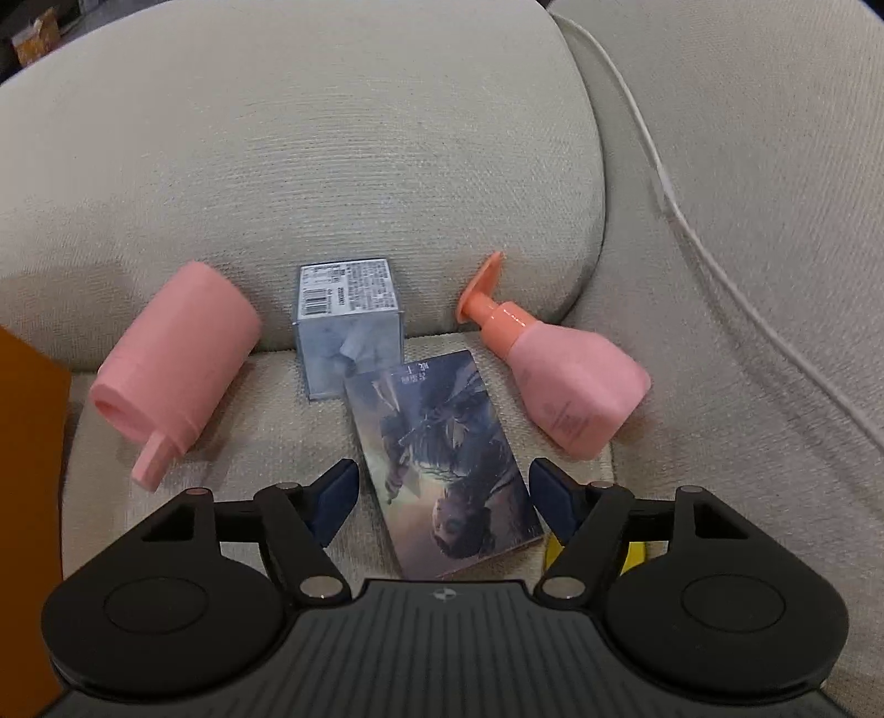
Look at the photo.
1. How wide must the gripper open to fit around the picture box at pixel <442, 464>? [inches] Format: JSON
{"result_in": 2.0}
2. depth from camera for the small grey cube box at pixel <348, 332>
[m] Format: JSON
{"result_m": 0.168}
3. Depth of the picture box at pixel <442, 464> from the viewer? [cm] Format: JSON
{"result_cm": 14.5}
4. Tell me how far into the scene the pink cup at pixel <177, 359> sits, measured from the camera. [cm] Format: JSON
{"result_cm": 13.0}
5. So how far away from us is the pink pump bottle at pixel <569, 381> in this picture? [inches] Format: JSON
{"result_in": 7.0}
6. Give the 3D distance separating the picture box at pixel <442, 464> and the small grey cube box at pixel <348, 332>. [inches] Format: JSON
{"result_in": 2.7}
